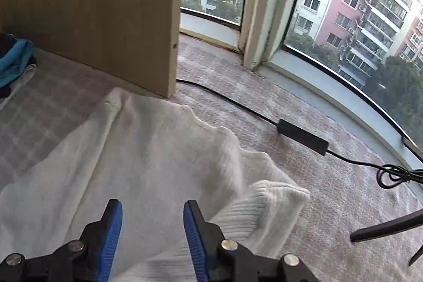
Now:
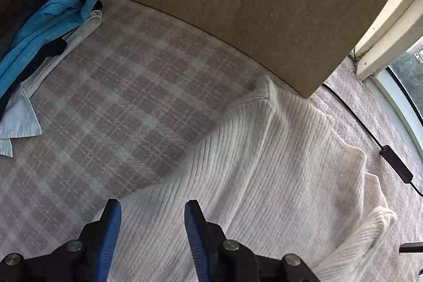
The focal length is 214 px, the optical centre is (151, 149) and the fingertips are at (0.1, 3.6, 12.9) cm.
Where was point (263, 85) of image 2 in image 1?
[108, 93]
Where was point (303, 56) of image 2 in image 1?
[147, 65]
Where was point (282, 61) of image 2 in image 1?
[137, 73]
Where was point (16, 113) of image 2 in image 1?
out of view
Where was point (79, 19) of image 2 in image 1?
[18, 72]
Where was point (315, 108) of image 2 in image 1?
[167, 101]
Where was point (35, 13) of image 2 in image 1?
out of view
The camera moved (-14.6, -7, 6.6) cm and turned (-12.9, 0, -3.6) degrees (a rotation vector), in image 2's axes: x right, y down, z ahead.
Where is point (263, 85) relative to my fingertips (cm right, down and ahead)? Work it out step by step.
Match in image 1: (108, 93)
Lens distortion: too large to triangulate
Depth ≈ 18.1 cm
Right of the camera ≈ 10.9 cm
Down from the camera ≈ -6.2 cm
Offset = (right, down, depth) − fingertips = (10.9, -6.2, 18.1) − (0.1, 3.6, 12.9) = (10.8, -9.8, 5.2) cm
Would closing now pinch that exact spot? no
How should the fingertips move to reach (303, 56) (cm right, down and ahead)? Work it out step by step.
Match in image 1: (147, 65)
Lens distortion: too large to triangulate
Depth ≈ 15.3 cm
Right of the camera ≈ 14.7 cm
Down from the camera ≈ -9.0 cm
Offset = (right, down, depth) − fingertips = (14.7, -9.0, 15.3) − (0.1, 3.6, 12.9) = (14.6, -12.6, 2.4) cm
Would closing now pinch that exact spot? no
